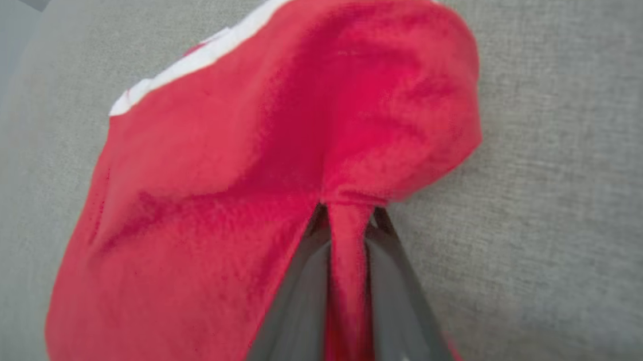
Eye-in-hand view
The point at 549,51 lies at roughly 91 millimeters from the camera.
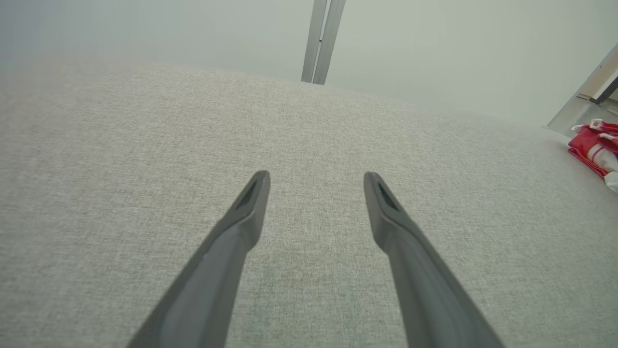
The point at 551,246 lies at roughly 203 millimeters from the camera.
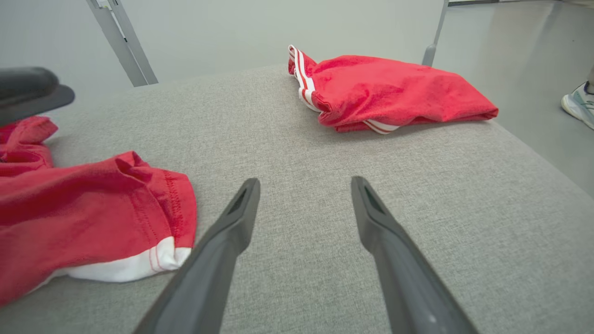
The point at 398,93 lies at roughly 236 millimeters from the camera.
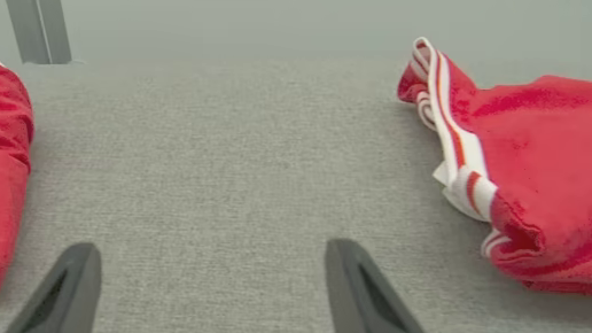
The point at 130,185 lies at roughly 283 millimeters from the camera.
